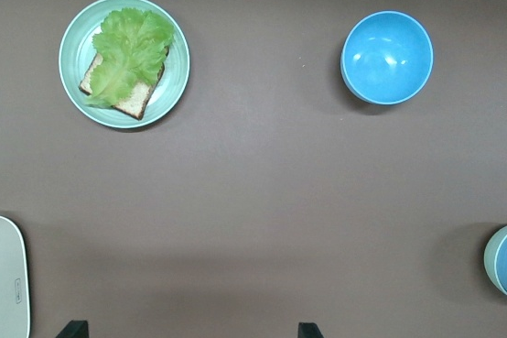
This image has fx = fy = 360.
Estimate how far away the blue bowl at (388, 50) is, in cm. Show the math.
True size ≈ 13.2 cm
Edges: (387, 11), (387, 103)
Size in the image = 103 − 11 = 92 px
Distance = focal length × true size ÷ size in the image = 360 × 13.2 ÷ 92 = 51.7 cm
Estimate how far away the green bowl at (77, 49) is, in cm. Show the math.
True size ≈ 19.8 cm
Edges: (59, 61), (188, 61)
Size in the image = 188 − 59 = 129 px
Distance = focal length × true size ÷ size in the image = 360 × 19.8 ÷ 129 = 55.3 cm
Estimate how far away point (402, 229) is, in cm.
57.8
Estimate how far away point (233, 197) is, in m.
0.57
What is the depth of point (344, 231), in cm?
57.7
